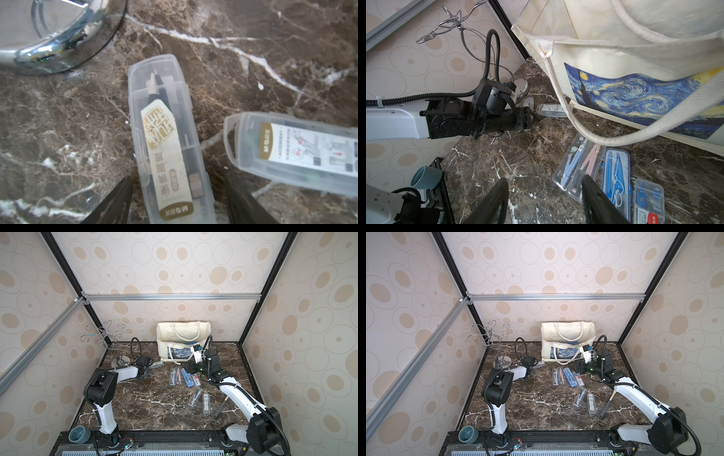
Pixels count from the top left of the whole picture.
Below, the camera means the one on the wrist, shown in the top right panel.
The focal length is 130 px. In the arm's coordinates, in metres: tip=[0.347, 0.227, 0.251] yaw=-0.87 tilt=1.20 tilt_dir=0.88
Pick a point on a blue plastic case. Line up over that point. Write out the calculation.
Blue plastic case: pixel (616, 170)
Going straight down, the gripper lands at: (593, 209)
Error right in the image ≈ 0.063 m
Error up in the image ≈ 0.059 m
Image right, in the arm's axes = (cos(yaw), sin(yaw)) = (cos(-0.87), sin(-0.87)) = (0.645, -0.764)
Image up, in the arm's axes = (-sin(yaw), cos(yaw)) = (0.764, 0.645)
Move = error right · image right + error up · image up = 0.063 · (0.645, -0.764) + 0.059 · (0.764, 0.645) = (0.086, -0.010) m
Target = tip + move = (0.347, 0.227) + (0.086, -0.010) = (0.433, 0.217) m
Length of the move = √(0.086² + (-0.010)²) = 0.087 m
Already lined up (within 0.02 m)? 0.087 ≥ 0.02, so no
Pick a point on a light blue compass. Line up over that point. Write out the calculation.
Light blue compass: pixel (573, 161)
Going straight down, the gripper lands at: (593, 209)
Error right in the image ≈ -0.026 m
Error up in the image ≈ 0.092 m
Image right, in the arm's axes = (cos(yaw), sin(yaw)) = (cos(-0.87), sin(-0.87)) = (0.645, -0.764)
Image up, in the arm's axes = (-sin(yaw), cos(yaw)) = (0.764, 0.645)
Move = error right · image right + error up · image up = -0.026 · (0.645, -0.764) + 0.092 · (0.764, 0.645) = (0.054, 0.079) m
Target = tip + move = (0.347, 0.227) + (0.054, 0.079) = (0.401, 0.306) m
Length of the move = √(0.054² + 0.079²) = 0.096 m
Already lined up (within 0.02 m)? 0.096 ≥ 0.02, so no
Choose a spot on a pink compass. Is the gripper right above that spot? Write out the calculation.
Pink compass: pixel (590, 164)
Going straight down, the gripper lands at: (593, 209)
Error right in the image ≈ 0.016 m, ignoring height (the point only appears left of the landing spot because of the viewpoint)
Error up in the image ≈ 0.076 m
Image right, in the arm's axes = (cos(yaw), sin(yaw)) = (cos(-0.87), sin(-0.87)) = (0.645, -0.764)
Image up, in the arm's axes = (-sin(yaw), cos(yaw)) = (0.764, 0.645)
Move = error right · image right + error up · image up = 0.016 · (0.645, -0.764) + 0.076 · (0.764, 0.645) = (0.068, 0.037) m
Target = tip + move = (0.347, 0.227) + (0.068, 0.037) = (0.415, 0.264) m
Length of the move = √(0.068² + 0.037²) = 0.077 m
Lined up (within 0.02 m)? 0.077 ≥ 0.02, so no
